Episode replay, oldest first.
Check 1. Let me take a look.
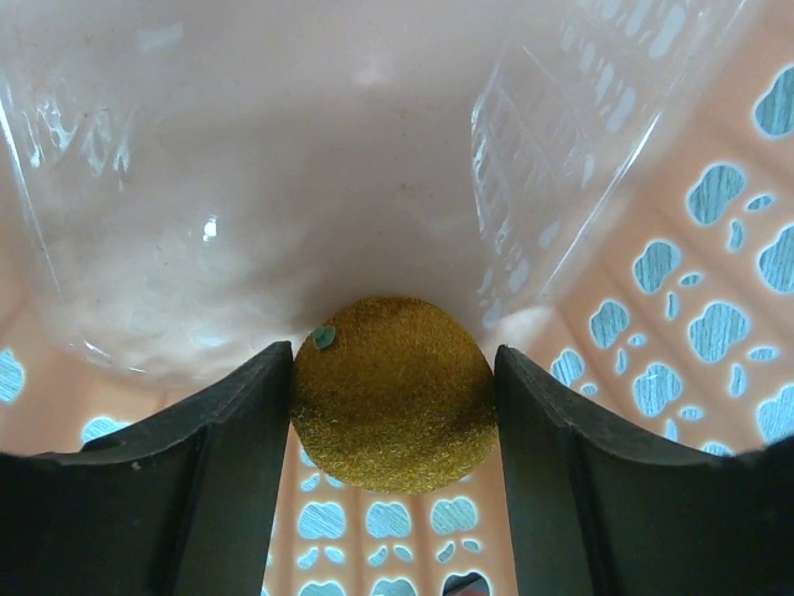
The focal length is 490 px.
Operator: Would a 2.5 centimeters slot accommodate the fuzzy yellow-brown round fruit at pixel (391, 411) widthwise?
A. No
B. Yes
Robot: A
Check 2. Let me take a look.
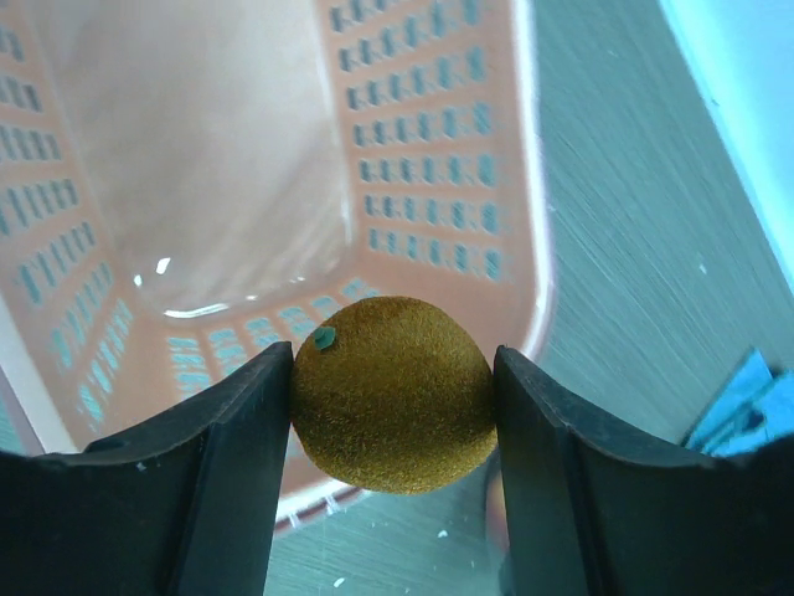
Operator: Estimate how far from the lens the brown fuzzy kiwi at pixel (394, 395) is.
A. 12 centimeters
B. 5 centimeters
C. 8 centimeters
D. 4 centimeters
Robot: A
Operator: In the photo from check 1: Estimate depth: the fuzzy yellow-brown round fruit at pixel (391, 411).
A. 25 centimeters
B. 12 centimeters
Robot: B
